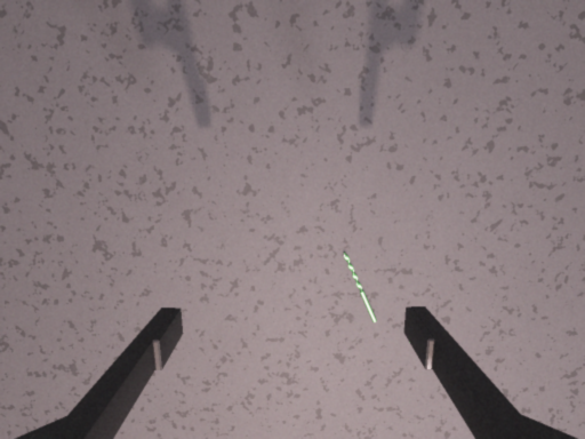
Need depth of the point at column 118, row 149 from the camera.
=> Roughly 23 centimetres
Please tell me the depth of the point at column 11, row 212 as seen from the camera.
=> Roughly 24 centimetres
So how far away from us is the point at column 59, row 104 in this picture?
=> Roughly 23 centimetres
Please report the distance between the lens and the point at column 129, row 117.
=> Roughly 23 centimetres
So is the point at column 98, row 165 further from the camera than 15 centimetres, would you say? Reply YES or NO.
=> YES
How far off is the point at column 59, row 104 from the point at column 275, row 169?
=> Roughly 15 centimetres
